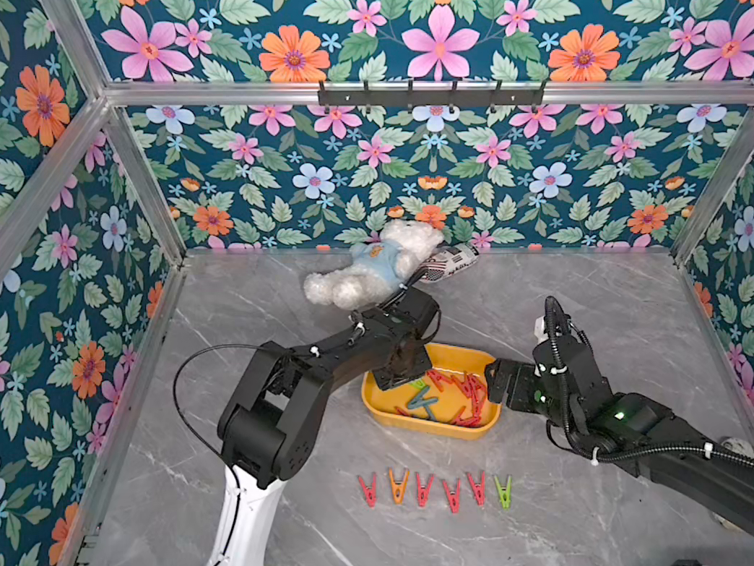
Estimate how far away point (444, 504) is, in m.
0.866
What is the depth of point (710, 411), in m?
0.974
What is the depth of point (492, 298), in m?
1.139
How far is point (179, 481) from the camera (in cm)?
89.3
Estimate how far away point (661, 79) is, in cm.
94.3
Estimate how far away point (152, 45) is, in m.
0.895
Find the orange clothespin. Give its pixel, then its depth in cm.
(398, 489), 87.3 cm
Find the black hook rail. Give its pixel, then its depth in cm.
(366, 98), 93.9 cm
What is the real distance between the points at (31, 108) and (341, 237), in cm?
62.4
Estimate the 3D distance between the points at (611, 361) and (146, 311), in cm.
98.3
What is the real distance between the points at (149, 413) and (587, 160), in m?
0.986
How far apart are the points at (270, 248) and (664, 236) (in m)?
0.930
